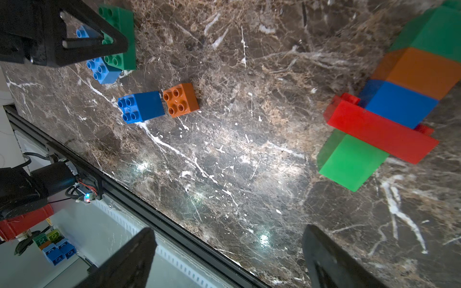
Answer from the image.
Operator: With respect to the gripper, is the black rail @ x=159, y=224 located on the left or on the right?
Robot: left
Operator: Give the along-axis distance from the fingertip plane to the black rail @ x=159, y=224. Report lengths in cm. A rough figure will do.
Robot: about 17 cm
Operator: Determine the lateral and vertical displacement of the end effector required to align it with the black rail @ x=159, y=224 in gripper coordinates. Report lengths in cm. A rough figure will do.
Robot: left by 15 cm and down by 21 cm
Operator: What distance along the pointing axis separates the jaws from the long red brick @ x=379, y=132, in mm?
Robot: about 46 mm
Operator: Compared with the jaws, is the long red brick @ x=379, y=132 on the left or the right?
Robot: right
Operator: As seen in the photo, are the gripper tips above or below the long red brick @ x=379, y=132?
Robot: below
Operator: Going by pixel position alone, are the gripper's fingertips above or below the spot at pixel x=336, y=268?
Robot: above
